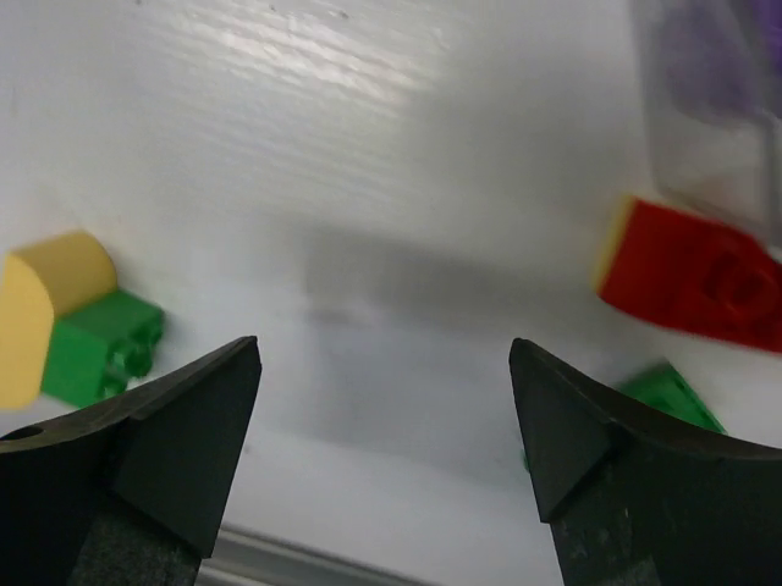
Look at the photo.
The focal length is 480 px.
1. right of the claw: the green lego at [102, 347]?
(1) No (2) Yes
1
